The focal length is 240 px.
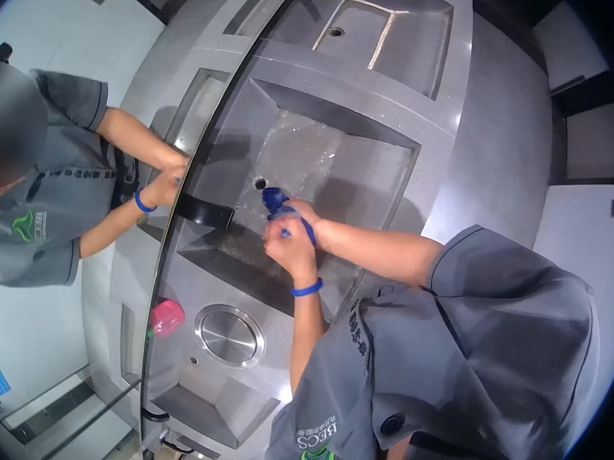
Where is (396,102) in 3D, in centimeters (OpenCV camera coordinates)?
(21.1, -28.9, 45.8)

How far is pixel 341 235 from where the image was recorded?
40.8cm

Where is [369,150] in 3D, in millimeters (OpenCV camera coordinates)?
(174, -214, 601)

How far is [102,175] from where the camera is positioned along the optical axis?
0.33 metres

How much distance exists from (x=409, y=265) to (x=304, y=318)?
189 mm

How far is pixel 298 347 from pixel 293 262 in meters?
0.15

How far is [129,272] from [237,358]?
43.2cm

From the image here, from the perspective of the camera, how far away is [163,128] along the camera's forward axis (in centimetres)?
51.9

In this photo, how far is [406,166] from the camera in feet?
1.73

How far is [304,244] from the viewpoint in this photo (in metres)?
0.39

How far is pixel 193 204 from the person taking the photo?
0.39m

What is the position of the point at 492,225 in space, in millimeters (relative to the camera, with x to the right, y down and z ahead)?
(1291, -25, 1257)

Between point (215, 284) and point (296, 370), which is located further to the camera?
point (215, 284)

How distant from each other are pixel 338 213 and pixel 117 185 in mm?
575

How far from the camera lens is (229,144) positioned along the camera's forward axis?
0.55 metres

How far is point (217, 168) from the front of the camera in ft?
1.83

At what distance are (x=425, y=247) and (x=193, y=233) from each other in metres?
0.55

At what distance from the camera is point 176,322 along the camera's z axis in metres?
0.55

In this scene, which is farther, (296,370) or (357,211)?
(357,211)

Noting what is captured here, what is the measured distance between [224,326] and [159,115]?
2.012 ft
